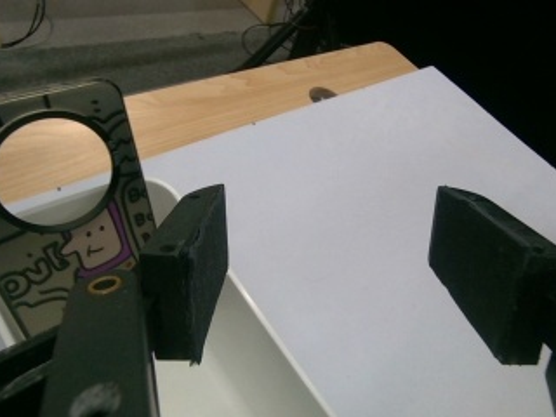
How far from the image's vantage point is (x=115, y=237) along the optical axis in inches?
7.99

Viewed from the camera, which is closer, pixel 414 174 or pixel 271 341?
pixel 271 341

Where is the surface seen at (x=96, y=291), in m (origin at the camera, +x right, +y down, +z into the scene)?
(-0.032, 0.015, 0.068)

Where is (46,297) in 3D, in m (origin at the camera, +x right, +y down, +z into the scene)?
(-0.112, 0.043, 0.185)

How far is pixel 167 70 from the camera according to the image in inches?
58.61

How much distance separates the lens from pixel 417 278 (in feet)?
1.18

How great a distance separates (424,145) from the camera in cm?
49.3

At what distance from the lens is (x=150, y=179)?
21.9 centimetres

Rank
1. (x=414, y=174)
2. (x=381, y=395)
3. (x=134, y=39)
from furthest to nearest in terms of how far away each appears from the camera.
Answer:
1. (x=134, y=39)
2. (x=414, y=174)
3. (x=381, y=395)

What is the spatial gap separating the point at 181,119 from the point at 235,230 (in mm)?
162

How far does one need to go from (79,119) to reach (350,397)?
25.4 cm

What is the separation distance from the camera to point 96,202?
206 mm

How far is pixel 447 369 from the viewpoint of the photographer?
314mm

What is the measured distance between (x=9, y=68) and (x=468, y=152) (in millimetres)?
1420

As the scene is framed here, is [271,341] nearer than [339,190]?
Yes

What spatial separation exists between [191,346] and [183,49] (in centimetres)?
171.4

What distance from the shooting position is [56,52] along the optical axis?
53.80 inches
